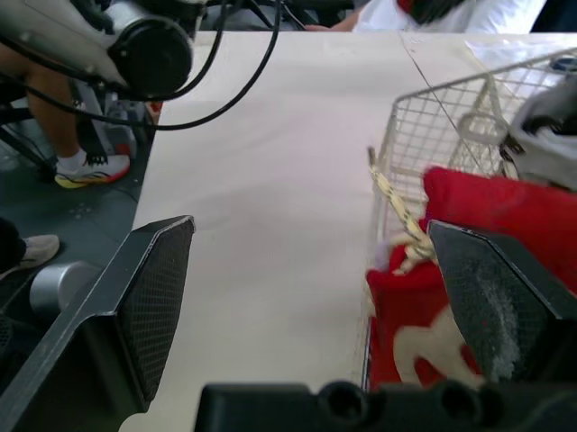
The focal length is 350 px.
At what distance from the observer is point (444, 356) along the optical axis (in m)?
0.137

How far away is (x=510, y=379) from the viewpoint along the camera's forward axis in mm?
67

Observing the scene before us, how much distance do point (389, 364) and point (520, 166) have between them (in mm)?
144

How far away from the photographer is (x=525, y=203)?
0.356 feet

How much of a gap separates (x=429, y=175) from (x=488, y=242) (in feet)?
0.192

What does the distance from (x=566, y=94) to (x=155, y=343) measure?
0.243 m

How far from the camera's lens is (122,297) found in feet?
0.200

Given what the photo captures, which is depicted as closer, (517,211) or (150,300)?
(150,300)

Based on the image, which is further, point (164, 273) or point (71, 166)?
point (71, 166)

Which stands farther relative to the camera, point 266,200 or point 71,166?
point 71,166

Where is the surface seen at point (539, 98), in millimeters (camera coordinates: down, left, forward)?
(-70, -150, 205)

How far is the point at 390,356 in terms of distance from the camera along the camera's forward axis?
155 mm

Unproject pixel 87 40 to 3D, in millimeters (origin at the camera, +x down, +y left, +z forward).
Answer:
(-129, 147, 253)

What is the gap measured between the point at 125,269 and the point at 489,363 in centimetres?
7.7

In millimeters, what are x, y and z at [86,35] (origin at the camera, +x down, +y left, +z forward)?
(-132, 148, 252)

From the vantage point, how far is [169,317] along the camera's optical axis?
3.14 inches

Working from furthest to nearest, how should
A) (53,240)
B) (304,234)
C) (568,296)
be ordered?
(53,240)
(304,234)
(568,296)

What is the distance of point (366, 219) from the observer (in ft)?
1.092

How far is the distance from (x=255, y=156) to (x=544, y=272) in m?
0.348

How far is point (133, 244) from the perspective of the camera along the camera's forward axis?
0.073 meters

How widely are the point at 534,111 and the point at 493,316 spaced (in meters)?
0.185

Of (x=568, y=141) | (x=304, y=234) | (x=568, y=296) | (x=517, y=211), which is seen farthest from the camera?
(x=304, y=234)

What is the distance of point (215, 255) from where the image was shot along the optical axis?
0.309m
